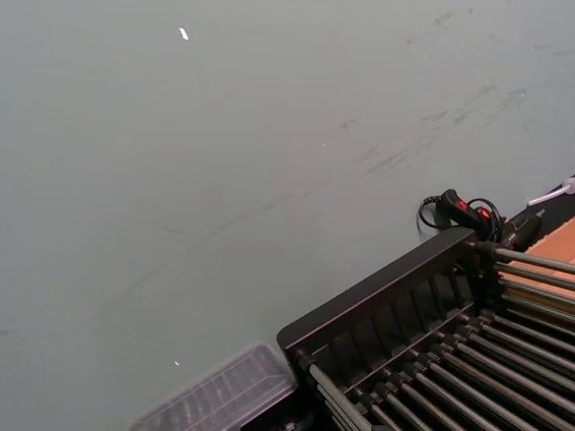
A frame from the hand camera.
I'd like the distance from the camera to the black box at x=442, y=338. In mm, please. 409mm.
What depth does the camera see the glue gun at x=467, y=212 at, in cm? 48.6cm.
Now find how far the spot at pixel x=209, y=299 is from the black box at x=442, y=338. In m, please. 0.253m.
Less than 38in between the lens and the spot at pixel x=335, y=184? Yes.
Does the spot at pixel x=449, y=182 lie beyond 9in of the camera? Yes.
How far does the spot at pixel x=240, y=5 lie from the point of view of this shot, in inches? 13.9in.
